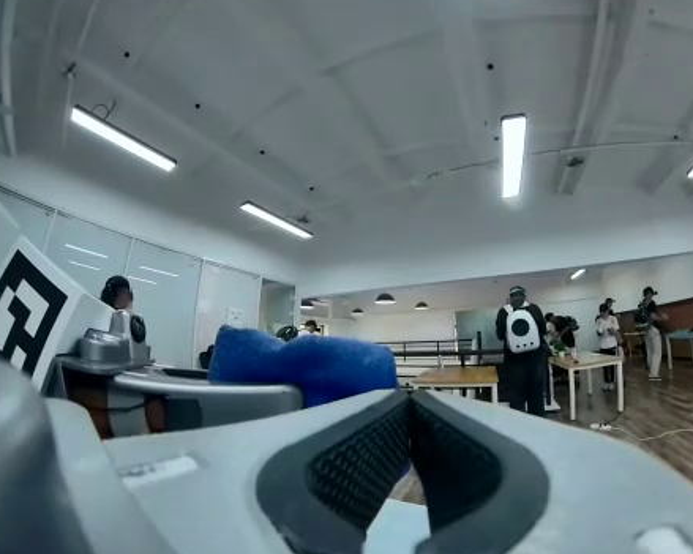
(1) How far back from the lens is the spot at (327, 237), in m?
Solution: That's 5.1 metres.
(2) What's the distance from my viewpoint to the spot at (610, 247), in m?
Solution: About 2.2 metres.
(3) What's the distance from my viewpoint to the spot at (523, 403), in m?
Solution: About 1.8 metres.
